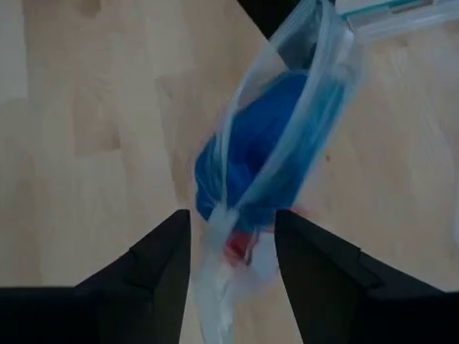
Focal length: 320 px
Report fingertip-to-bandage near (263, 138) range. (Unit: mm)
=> 33
